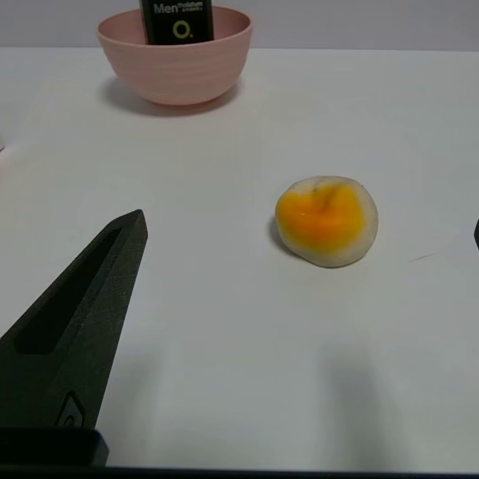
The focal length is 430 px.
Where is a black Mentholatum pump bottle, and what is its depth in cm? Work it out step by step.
Position in the image: (178, 20)
Opposite edges: (144, 22), (211, 22)
Span in the image = 211 - 144 = 67 px
Real span ≈ 6.2 cm
Distance = focal length * real span / span in the image = 430 * 6.2 / 67 = 39.8 cm
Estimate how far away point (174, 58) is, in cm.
37.0
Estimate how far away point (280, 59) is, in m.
0.55
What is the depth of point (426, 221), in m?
0.30
